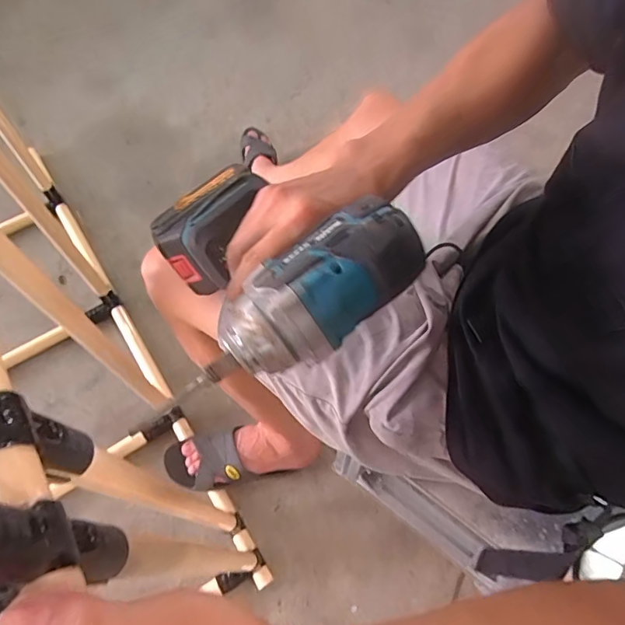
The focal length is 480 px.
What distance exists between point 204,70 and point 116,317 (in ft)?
2.814

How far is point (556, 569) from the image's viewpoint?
1.307 feet

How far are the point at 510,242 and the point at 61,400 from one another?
0.861m

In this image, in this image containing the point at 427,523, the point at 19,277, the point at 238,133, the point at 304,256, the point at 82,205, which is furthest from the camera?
the point at 238,133

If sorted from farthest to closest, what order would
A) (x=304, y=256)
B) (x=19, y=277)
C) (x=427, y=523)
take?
(x=427, y=523)
(x=19, y=277)
(x=304, y=256)

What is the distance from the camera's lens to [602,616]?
10.58 inches

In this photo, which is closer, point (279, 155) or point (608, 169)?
point (608, 169)

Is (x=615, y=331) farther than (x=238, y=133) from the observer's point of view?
No

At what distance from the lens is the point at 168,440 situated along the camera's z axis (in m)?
0.908

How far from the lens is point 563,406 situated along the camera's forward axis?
333 millimetres

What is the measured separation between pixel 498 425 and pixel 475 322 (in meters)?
0.091

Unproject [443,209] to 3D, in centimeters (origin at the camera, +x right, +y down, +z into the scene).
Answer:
(16.3, -12.8, 59.2)

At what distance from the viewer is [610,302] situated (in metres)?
0.298

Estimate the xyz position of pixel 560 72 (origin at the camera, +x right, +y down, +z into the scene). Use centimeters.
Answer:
(21.6, -20.8, 41.3)

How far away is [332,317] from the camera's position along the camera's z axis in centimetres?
27.8

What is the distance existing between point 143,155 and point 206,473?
853 mm

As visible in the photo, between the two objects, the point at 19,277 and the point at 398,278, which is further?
the point at 19,277

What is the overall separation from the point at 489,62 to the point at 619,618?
396 millimetres

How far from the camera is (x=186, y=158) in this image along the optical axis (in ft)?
4.206

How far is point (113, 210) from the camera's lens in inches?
46.42

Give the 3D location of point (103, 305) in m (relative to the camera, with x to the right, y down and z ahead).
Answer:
(-0.445, -0.014, 1.012)

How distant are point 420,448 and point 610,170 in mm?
262

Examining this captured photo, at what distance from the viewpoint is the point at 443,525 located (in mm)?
696
